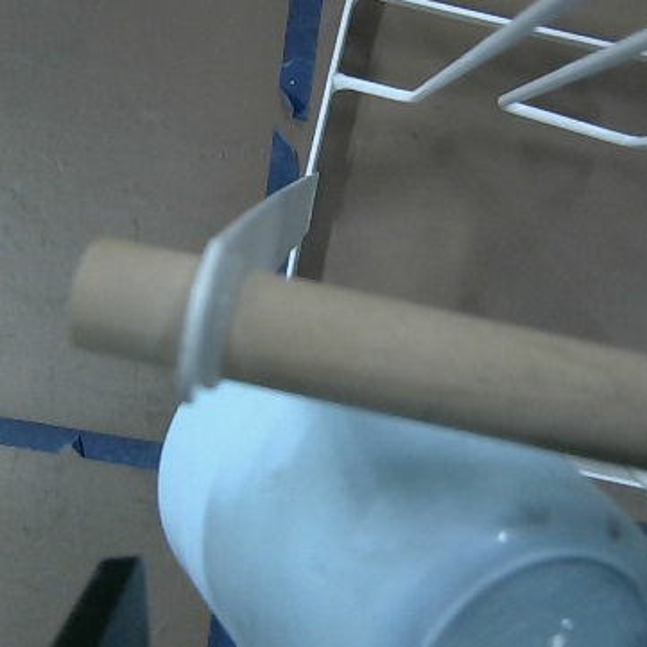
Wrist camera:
### Going left to right through the image, is the cup near <384, 560> the first of the wooden peg near <563, 380> and the cup near <384, 560> you would count?
yes

### In a copy of this image mirrored left-to-right, is the cup near <384, 560> to the left or right of the wooden peg near <563, 380>?
right

